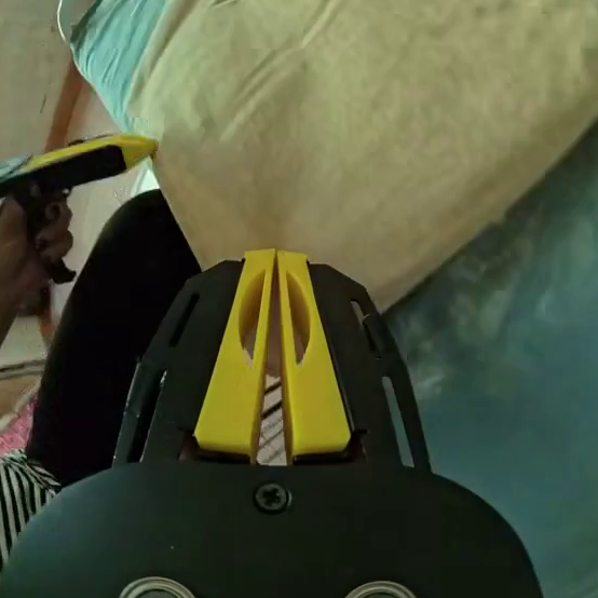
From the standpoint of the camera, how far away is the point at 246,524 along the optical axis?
44mm

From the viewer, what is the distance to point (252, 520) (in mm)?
45

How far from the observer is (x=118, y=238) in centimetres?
30.2

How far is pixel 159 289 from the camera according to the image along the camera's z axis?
0.307m
